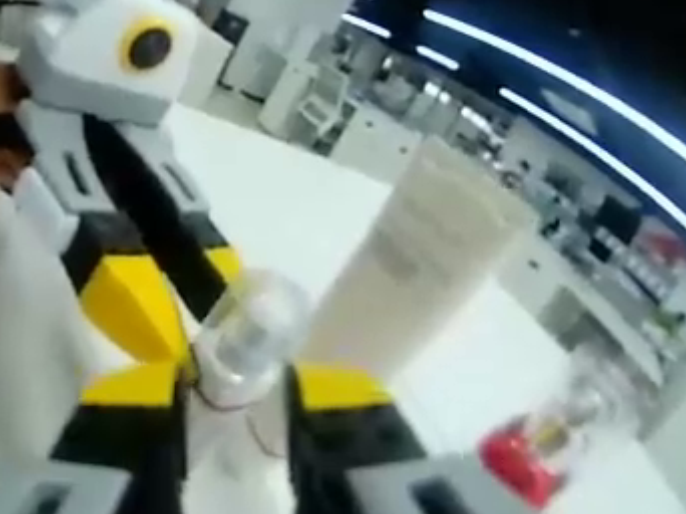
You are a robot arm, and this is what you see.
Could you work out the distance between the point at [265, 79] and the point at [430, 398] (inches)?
approx. 192.3 inches
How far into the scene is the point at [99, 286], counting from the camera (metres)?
approx. 0.125 metres
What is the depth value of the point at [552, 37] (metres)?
approx. 3.825 metres
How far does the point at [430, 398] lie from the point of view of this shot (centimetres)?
approx. 39.1 centimetres
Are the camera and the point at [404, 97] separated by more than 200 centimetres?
yes
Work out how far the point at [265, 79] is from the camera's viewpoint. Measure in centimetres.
approx. 462.4 centimetres
